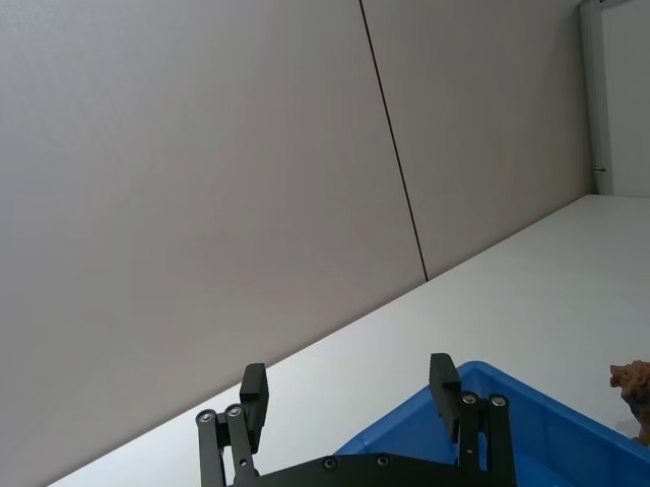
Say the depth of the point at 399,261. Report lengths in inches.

25 in.

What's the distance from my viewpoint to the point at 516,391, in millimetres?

303 mm.

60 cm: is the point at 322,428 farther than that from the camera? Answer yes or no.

No.

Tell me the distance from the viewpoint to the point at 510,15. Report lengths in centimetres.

63 cm.

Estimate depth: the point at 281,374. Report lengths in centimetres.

52 cm.

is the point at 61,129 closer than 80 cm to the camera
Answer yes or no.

Yes.

